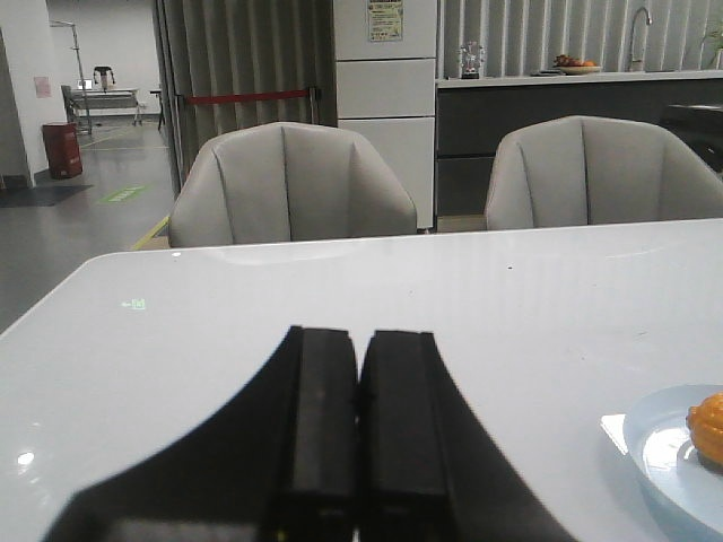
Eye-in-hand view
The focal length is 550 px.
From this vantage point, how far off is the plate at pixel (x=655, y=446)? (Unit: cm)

40.4 cm

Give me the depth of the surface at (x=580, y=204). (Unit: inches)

44.7 in

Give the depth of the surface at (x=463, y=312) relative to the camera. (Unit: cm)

64.3 cm

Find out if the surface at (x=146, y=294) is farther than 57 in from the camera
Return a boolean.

false

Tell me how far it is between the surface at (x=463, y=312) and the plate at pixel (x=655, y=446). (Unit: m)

0.266 m

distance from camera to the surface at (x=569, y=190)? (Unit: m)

1.130 m

